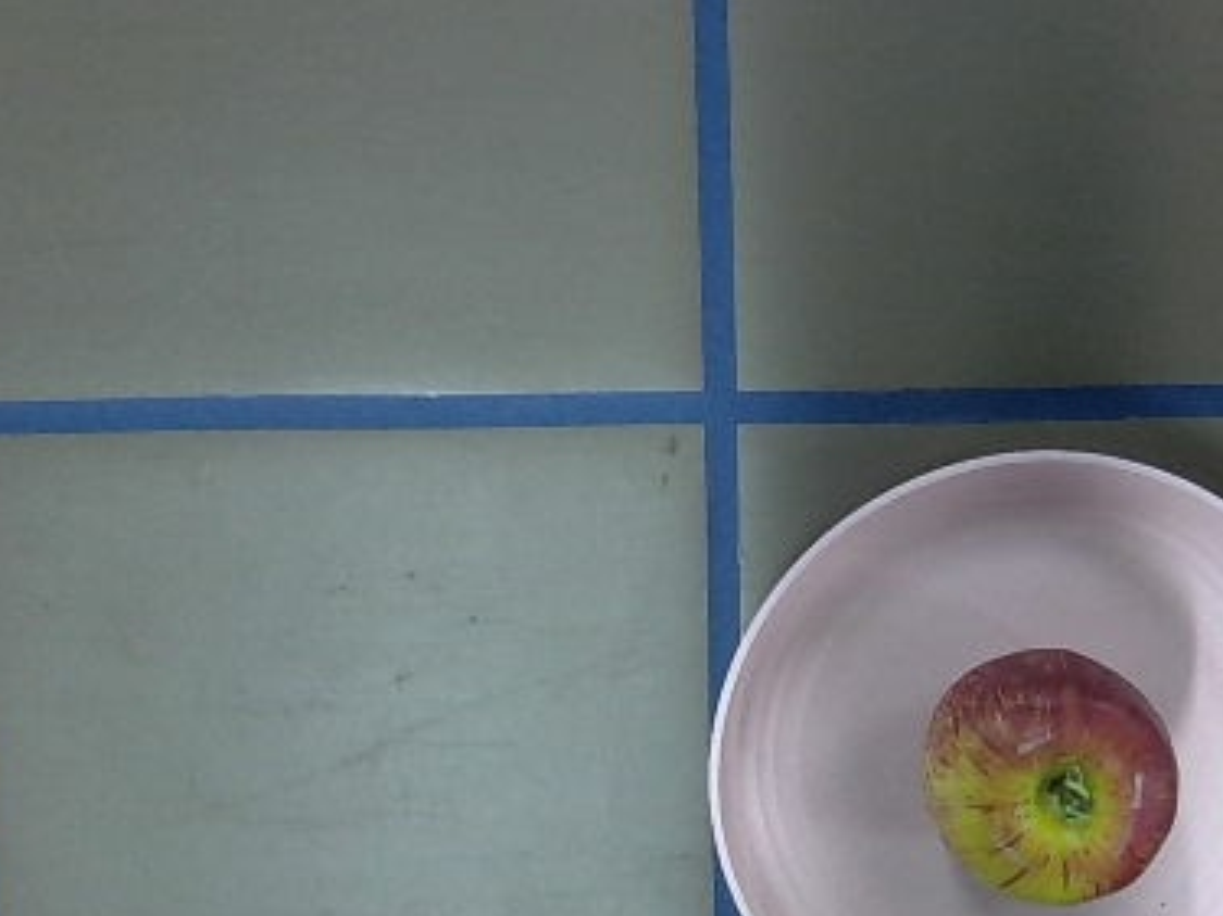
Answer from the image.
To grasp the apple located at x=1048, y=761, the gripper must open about 6.9 centimeters.
